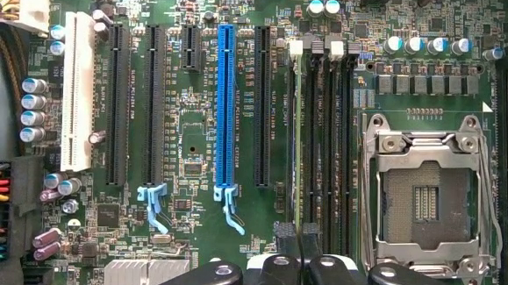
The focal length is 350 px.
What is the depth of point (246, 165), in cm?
20.0
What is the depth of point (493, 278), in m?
0.201
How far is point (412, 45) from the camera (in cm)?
19.9
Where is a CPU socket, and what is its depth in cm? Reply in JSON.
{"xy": [430, 224], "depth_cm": 19.9}
